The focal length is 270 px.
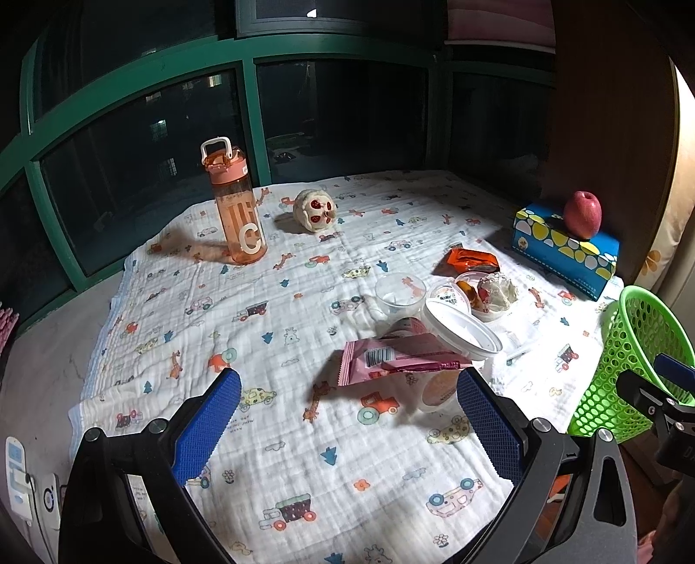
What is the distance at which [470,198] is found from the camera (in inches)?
26.54

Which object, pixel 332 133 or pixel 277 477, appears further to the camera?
pixel 332 133

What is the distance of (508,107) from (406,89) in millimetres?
327

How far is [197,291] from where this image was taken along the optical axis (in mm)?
428

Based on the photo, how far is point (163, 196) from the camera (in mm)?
527

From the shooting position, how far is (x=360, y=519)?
6.86 inches

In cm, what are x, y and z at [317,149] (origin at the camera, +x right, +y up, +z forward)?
(-8.2, 40.9, 66.6)

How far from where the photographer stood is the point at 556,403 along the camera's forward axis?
223mm

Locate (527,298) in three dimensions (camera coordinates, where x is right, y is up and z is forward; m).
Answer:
(0.294, -0.005, 0.364)

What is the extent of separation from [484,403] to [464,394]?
0.067 feet

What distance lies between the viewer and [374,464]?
0.708 feet

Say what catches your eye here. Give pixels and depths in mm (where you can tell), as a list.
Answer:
- small plush toy (314, 211): 509 mm
- clear cup (398, 295)
- orange water bottle (237, 213)
- pink wrapper (391, 358): 247 mm

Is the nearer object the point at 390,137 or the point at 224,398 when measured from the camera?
the point at 224,398

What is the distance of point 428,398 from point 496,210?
594 mm

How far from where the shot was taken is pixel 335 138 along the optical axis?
67.1 cm

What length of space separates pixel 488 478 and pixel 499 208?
0.674 meters

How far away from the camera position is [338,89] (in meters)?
0.578

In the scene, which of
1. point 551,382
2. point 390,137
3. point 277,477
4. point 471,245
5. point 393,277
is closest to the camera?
point 277,477
